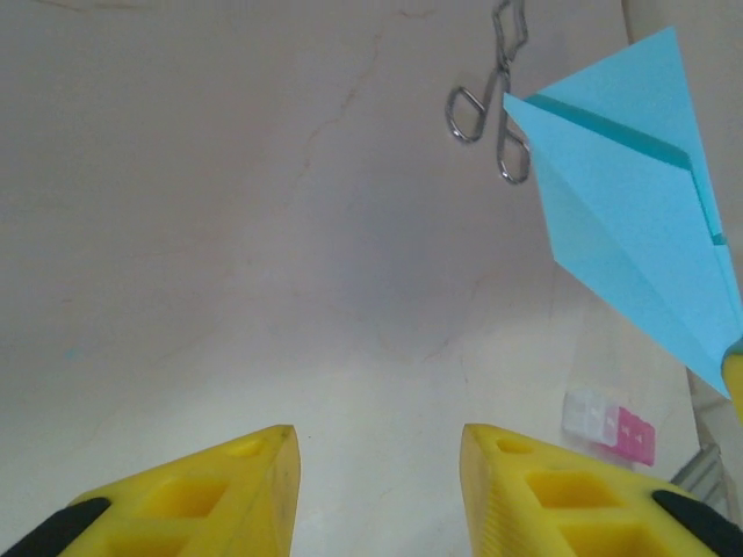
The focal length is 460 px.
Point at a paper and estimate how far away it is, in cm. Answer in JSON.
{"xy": [618, 151], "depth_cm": 21.5}
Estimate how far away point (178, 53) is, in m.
0.230
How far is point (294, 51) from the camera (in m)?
0.275
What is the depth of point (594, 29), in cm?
56.1
